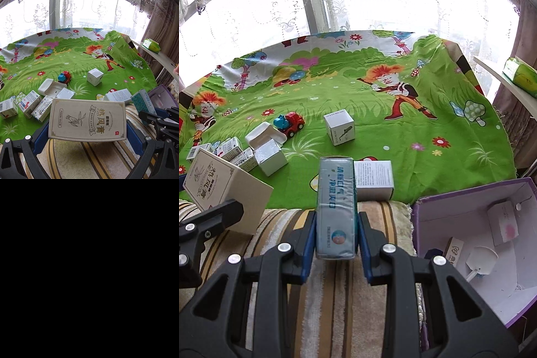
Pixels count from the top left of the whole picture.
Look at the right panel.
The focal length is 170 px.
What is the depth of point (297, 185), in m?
0.25
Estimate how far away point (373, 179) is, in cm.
20.0
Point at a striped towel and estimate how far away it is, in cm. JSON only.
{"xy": [329, 297], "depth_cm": 9.5}
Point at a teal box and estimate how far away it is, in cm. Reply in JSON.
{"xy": [335, 206], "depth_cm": 10.7}
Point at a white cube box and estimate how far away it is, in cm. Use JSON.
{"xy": [339, 128], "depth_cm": 26.4}
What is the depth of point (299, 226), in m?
0.15
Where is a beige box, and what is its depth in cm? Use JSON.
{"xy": [225, 187], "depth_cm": 10.9}
